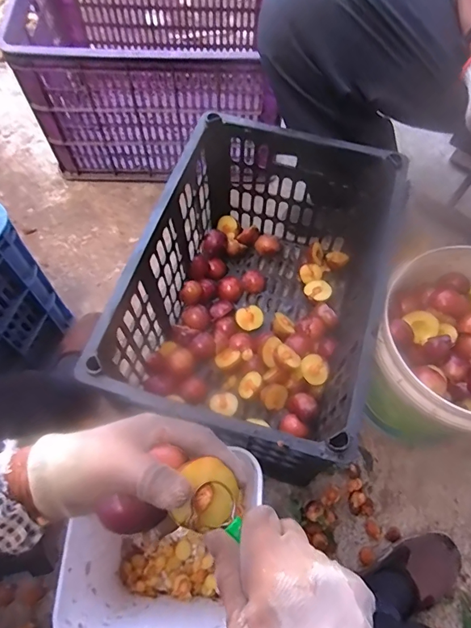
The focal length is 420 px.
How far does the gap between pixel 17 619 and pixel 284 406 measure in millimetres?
523

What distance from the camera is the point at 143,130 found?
925mm

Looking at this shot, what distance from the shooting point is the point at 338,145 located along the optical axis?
0.687 m

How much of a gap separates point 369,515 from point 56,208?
0.922 metres

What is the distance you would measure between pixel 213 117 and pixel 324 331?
415 millimetres

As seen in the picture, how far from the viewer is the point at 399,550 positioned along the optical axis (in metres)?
0.638

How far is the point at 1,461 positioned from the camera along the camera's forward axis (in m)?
0.300

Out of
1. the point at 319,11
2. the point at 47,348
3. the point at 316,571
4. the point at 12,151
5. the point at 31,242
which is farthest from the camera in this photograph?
the point at 12,151

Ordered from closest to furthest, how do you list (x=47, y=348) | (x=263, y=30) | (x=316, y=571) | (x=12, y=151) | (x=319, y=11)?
(x=316, y=571) < (x=319, y=11) < (x=263, y=30) < (x=47, y=348) < (x=12, y=151)

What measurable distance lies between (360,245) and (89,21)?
839 millimetres

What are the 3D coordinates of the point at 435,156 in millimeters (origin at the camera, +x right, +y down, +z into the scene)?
(505, -396, 1078)

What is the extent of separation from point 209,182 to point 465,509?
74.0cm

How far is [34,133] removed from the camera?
1.098m

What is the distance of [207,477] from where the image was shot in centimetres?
29.6

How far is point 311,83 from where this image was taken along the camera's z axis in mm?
733

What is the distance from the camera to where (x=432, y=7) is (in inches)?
25.30

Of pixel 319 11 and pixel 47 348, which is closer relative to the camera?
pixel 319 11

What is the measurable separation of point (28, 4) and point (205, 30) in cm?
39.3

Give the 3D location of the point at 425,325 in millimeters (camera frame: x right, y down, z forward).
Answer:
(276, 17, 609)

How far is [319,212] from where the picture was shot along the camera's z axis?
79.8cm

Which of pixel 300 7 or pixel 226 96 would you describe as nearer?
pixel 300 7

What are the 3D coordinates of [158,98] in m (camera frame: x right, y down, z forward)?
(-0.152, -0.422, 0.852)

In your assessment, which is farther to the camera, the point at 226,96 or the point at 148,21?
the point at 148,21
